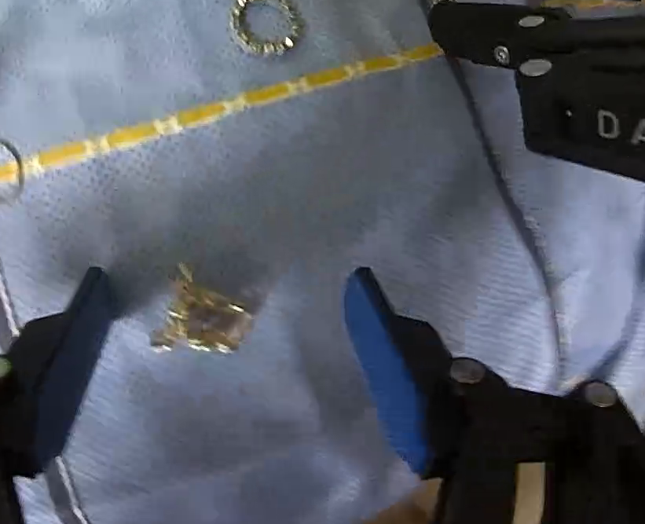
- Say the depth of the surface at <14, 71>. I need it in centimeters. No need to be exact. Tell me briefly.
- About 11 centimetres.
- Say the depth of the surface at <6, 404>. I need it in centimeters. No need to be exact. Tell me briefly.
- Its depth is about 7 centimetres.
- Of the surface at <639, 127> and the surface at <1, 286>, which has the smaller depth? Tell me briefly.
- The surface at <639, 127> is closest.
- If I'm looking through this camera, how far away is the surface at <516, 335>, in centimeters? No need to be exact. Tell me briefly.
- Maybe 16 centimetres.
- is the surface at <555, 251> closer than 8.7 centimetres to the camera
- no
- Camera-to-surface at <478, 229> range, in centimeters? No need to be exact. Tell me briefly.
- 16 centimetres, roughly.
